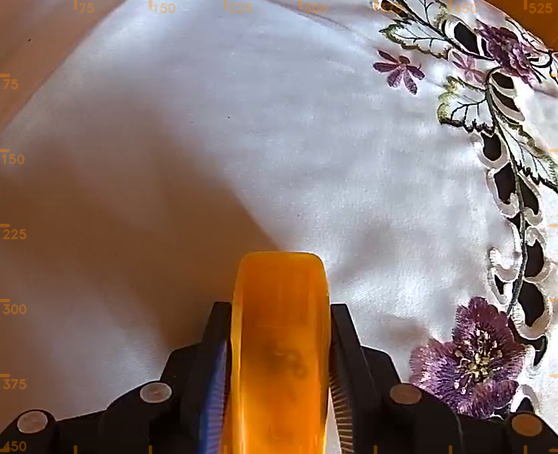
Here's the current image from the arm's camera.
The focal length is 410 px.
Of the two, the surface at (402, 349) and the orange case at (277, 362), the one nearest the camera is the orange case at (277, 362).
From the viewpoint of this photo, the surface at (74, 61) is 0.138 m away.
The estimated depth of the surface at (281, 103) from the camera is 0.163 m.
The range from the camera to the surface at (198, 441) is 0.070 m.
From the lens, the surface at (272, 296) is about 0.105 m away.
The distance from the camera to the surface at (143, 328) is 0.113 m.
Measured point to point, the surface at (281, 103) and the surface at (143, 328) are 0.103 m apart.
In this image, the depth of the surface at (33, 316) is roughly 0.103 m.
